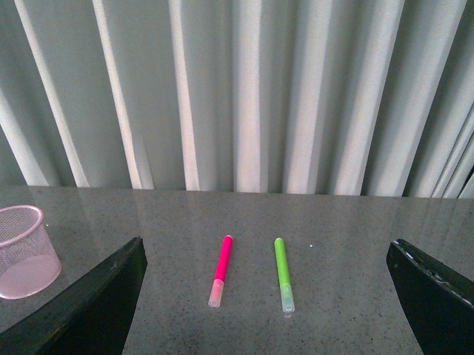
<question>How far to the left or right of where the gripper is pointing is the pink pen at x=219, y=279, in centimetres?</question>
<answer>About 3.4 cm left, I think.</answer>
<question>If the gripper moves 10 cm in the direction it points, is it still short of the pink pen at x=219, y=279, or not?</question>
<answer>yes</answer>
